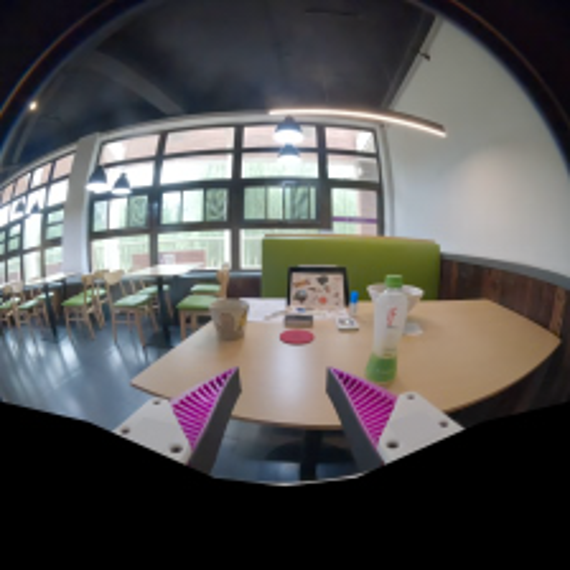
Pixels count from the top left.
Could you estimate how far the green bench seat at 357,263 is from the camera? Answer in a sentence.
Answer:
The distance from the camera to the green bench seat at 357,263 is 4.6ft.
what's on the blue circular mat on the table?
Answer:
the circular mat is red, and nothing's on it
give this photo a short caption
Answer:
gripper facing a cafe table
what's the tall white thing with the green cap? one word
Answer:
bottle
What is the direct line distance between the green bench seat at 357,263 and the spot at pixel 118,181? Answer in a sentence.
Answer:
The direct distance between the green bench seat at 357,263 and the spot at pixel 118,181 works out to 9.7ft.
From the camera, how far is the brownish cup at 232,319? Answer in a sentence.
Answer:
From the viewpoint of this photo, the brownish cup at 232,319 is 1.7ft away.
